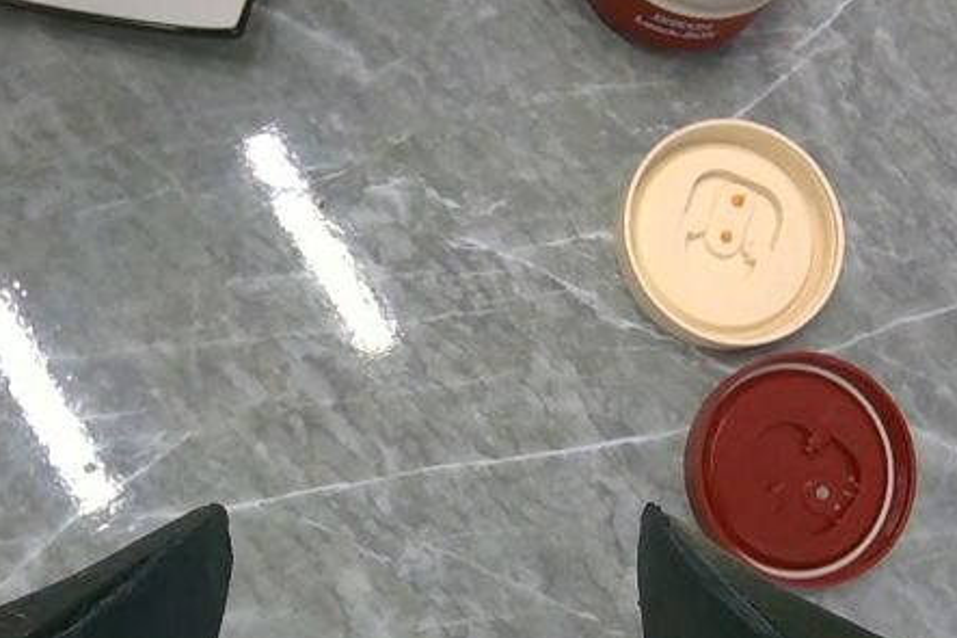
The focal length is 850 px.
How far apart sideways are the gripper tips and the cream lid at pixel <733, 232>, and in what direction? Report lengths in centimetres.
14.6 centimeters right.
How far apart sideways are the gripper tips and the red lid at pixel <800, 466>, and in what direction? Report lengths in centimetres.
17.9 centimeters right.
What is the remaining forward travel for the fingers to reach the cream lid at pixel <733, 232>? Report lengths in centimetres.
27.9 centimeters.
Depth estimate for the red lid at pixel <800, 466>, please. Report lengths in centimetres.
43.5 centimeters.
